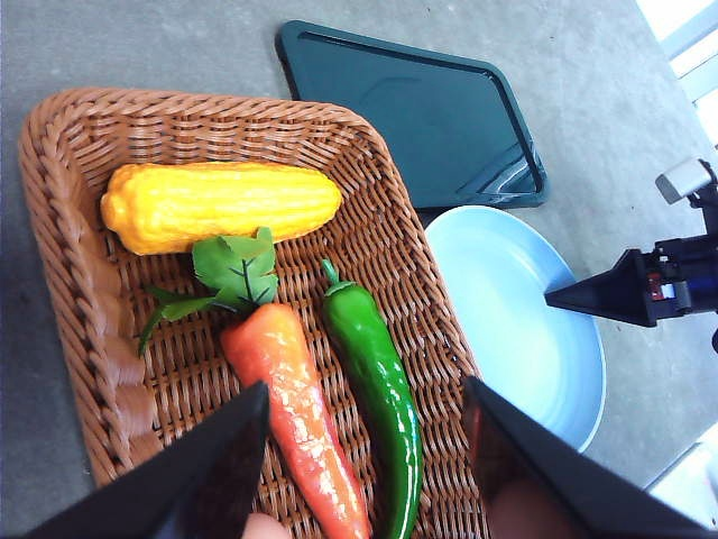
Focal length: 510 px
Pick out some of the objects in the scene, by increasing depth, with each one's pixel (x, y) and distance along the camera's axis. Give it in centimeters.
- brown wicker basket: [130, 407]; 20.5 cm
- yellow corn cob: [153, 209]; 23.0 cm
- orange carrot: [270, 347]; 24.5 cm
- green chili pepper: [371, 362]; 28.8 cm
- light blue plate: [496, 270]; 43.9 cm
- dark green tray: [454, 130]; 47.5 cm

